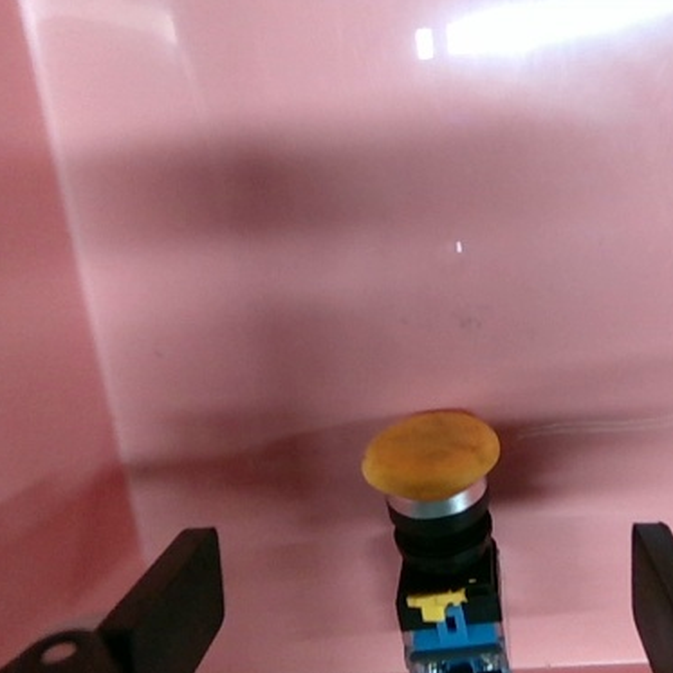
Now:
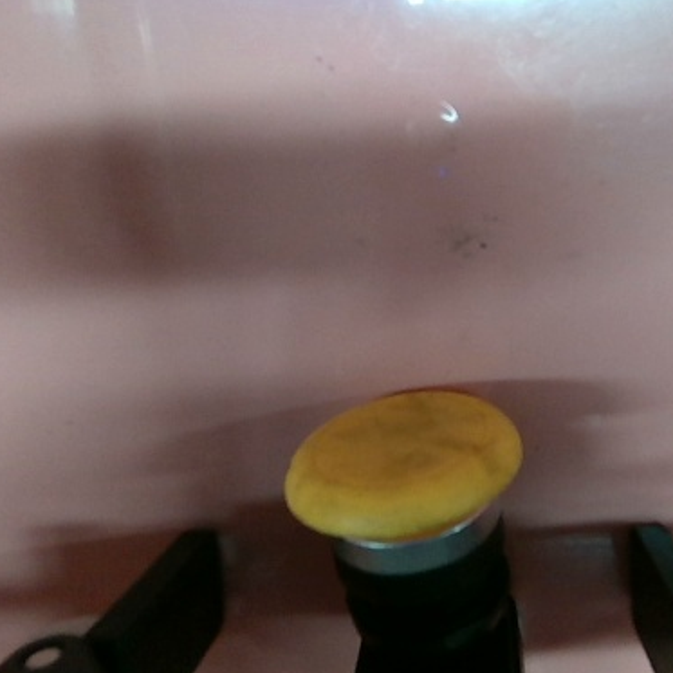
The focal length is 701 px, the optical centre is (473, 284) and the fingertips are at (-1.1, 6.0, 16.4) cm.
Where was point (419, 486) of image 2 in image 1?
[440, 469]
